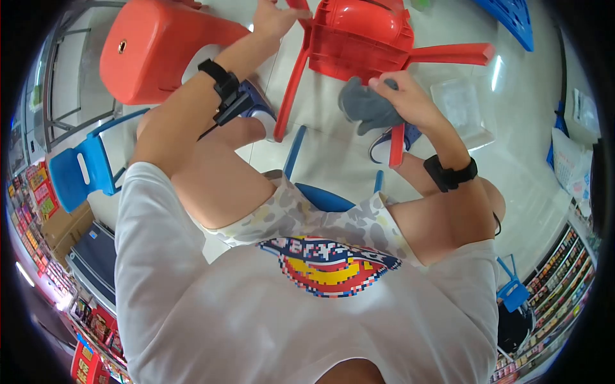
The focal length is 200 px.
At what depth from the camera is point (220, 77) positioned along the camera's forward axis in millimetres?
219

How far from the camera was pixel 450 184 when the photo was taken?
258mm

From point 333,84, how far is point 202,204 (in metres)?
0.612

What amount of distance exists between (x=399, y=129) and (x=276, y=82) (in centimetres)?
47.8

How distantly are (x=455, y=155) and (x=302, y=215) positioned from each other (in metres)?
0.348

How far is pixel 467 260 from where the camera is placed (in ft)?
0.746

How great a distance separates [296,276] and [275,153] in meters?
0.598

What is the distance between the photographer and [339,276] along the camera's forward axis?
27.6 centimetres

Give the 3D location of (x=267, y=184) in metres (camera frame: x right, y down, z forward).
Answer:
(-0.084, -0.010, 0.417)

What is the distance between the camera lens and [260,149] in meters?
0.795

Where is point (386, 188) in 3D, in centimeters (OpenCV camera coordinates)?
(36.8, -0.2, 84.8)

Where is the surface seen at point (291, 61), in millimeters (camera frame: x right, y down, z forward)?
(-57, -486, 634)

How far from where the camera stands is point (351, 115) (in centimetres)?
34.8

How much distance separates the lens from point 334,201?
20.60 inches

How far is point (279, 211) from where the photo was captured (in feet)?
1.362

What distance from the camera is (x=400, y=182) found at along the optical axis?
78.0cm

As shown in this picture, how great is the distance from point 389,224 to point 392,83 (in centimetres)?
28.7

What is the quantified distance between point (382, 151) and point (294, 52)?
51.6cm
